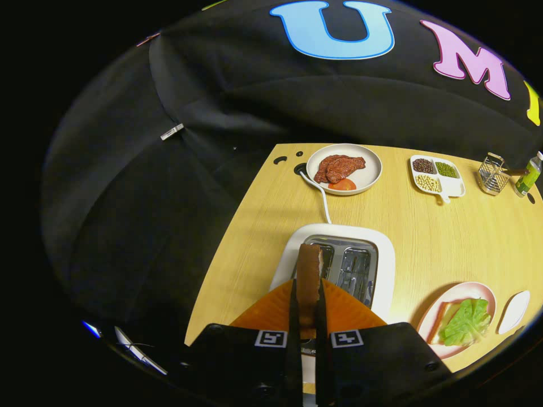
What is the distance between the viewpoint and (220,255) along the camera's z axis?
43.4cm

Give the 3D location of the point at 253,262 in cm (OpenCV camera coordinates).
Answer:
(-4.4, 14.6, 39.0)

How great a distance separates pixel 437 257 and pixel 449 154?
47.0 centimetres

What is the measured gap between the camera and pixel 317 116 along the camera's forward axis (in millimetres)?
534

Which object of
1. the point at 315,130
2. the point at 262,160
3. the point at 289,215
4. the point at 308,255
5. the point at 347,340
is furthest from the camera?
the point at 262,160

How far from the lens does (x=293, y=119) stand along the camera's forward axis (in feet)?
1.909

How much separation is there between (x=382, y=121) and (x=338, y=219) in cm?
39.2

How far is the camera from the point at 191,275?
70.2 centimetres

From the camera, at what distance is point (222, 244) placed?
45.5 cm

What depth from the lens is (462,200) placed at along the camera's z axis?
27.6 cm

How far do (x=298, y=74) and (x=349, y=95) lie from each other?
0.169 metres

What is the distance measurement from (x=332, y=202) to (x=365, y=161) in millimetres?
186

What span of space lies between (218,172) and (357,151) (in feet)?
2.026

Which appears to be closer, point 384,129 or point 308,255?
point 308,255

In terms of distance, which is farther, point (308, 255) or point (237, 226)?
point (237, 226)

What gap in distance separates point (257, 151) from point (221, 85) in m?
0.374

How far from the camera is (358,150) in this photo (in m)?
0.487

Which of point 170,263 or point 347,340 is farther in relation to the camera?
point 170,263

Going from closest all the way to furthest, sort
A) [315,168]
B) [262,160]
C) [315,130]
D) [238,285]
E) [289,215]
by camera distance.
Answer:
[238,285] → [289,215] → [315,168] → [315,130] → [262,160]

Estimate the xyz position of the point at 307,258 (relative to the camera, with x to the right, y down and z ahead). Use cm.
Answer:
(2.6, 4.8, 13.2)

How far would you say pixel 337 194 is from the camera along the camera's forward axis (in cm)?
42.8

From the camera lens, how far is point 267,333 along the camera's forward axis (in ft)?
0.216

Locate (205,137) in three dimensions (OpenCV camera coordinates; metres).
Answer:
(-0.297, -0.320, 0.722)
